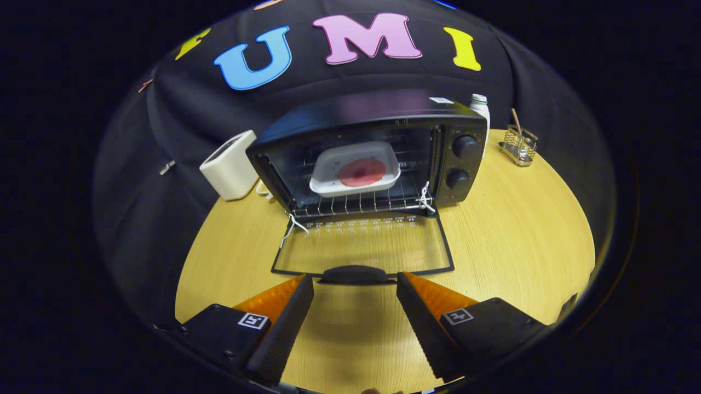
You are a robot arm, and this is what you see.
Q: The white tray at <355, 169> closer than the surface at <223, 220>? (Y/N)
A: Y.
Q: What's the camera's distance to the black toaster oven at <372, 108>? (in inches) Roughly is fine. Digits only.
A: 8
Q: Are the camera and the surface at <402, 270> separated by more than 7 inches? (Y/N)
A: Y.
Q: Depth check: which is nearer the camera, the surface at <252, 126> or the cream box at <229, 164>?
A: cream box at <229, 164>
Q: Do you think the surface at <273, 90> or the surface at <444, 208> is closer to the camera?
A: surface at <444, 208>
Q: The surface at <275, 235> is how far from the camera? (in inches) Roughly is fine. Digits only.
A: 14
